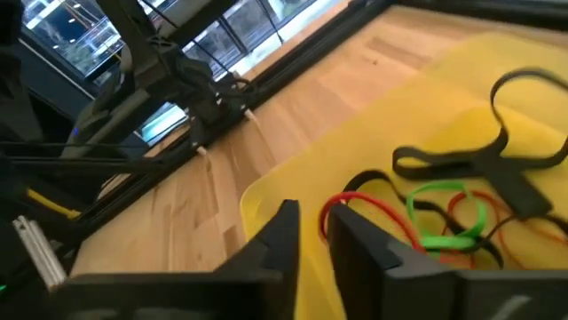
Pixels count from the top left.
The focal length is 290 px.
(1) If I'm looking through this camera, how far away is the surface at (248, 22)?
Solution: Approximately 3197 millimetres.
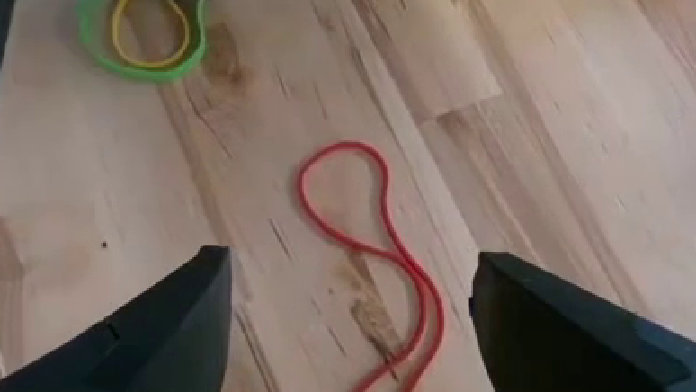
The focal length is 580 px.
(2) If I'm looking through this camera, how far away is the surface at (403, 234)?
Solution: Approximately 226 millimetres.
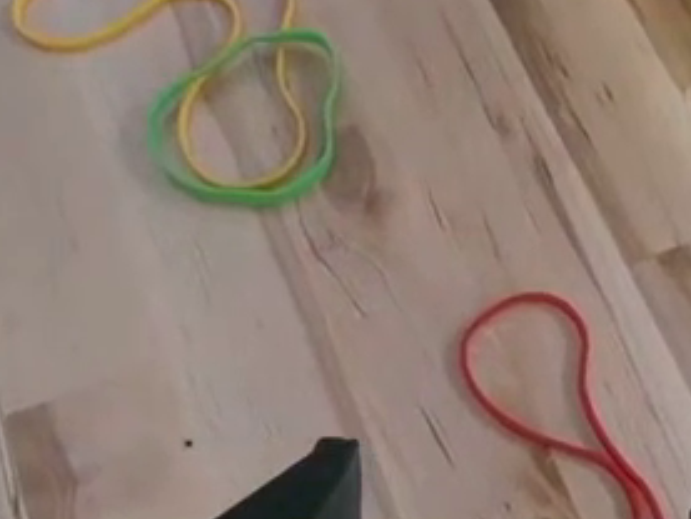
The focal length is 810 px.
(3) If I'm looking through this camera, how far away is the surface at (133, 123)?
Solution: Approximately 256 millimetres.
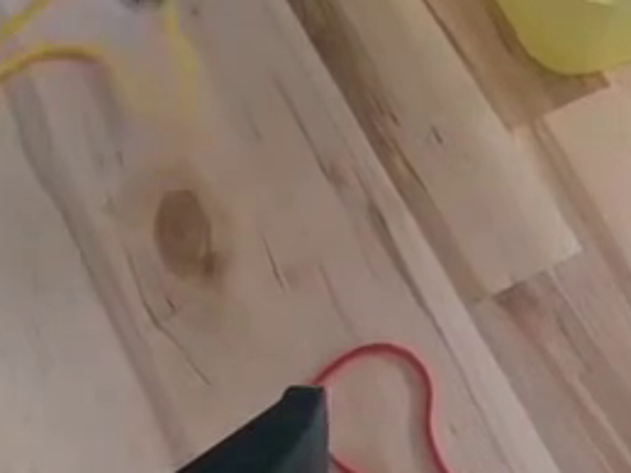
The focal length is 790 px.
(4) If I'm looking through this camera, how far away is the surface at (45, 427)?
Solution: Approximately 219 millimetres.
